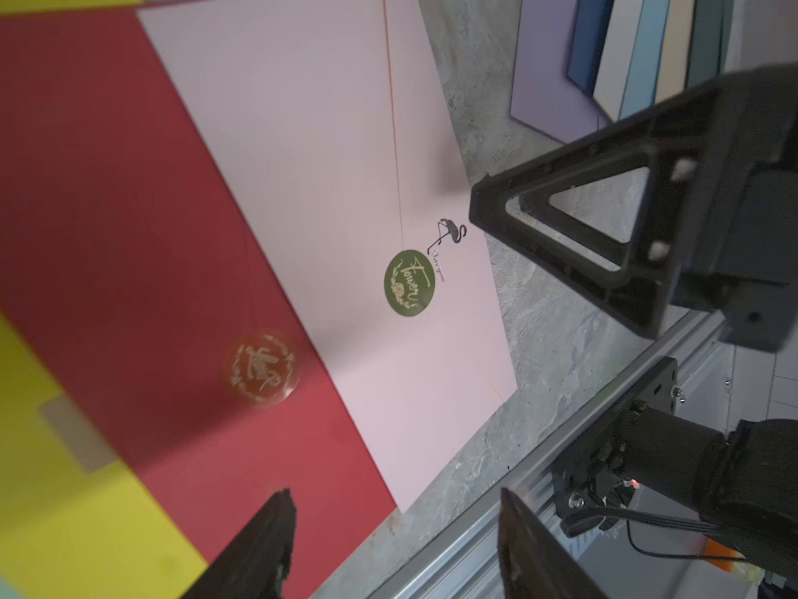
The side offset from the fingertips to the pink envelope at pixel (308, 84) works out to 34 mm to the left.
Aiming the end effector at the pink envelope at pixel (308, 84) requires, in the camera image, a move up.
